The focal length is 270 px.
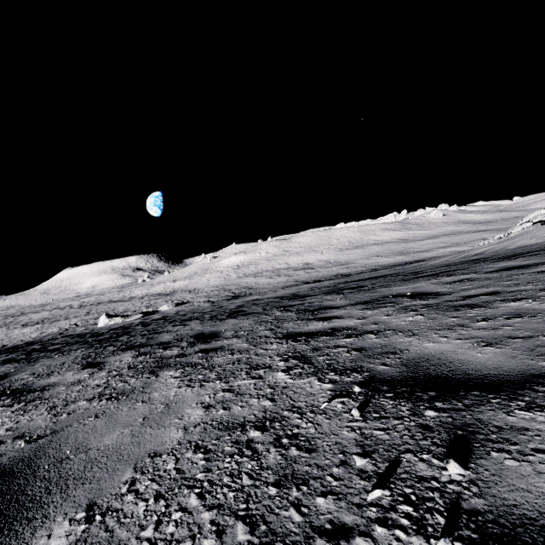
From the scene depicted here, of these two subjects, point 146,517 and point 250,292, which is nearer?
point 146,517

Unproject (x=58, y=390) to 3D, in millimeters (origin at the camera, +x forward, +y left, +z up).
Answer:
(3496, 2748, -1513)

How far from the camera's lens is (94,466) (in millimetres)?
1577

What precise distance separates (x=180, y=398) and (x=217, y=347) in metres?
1.82

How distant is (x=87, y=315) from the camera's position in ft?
139

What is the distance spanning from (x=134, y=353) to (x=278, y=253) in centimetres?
6933

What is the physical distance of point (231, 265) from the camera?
74625mm

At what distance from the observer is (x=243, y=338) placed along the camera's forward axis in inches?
174

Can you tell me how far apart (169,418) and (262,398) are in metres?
0.70

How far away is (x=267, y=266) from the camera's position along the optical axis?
2438 inches

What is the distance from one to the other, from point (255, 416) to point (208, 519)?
737 millimetres

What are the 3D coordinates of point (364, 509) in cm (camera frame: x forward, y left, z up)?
(95, -32, -83)

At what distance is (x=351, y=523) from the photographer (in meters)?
0.91

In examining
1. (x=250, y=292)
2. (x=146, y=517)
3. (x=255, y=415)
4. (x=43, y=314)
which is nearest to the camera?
(x=146, y=517)

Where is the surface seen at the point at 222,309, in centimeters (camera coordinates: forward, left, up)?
(1279, 234, -174)

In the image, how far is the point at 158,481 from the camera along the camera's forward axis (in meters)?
1.33

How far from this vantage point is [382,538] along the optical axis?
2.77 ft

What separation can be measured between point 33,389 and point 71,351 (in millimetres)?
4376

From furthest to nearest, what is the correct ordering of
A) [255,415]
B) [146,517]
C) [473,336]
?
[473,336] → [255,415] → [146,517]

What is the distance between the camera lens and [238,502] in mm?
1098

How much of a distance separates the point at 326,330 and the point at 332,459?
2.58 meters

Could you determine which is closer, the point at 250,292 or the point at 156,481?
the point at 156,481
